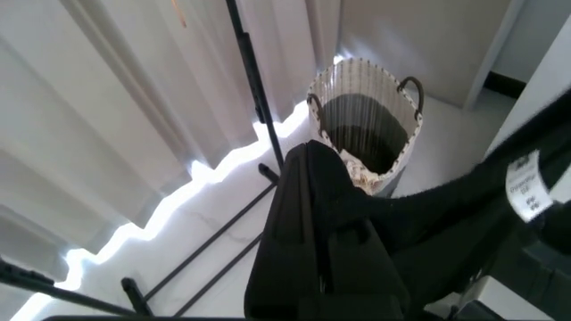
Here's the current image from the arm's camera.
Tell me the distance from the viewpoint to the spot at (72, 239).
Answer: 114.5 centimeters.
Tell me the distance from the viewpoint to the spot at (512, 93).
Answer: 138.7 centimeters.
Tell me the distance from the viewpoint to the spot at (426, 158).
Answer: 127.9 centimeters.
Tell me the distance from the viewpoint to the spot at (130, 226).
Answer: 125.3 centimeters.
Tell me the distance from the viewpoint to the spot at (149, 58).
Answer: 94.3 centimeters.
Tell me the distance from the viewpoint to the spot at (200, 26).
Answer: 97.8 centimeters.
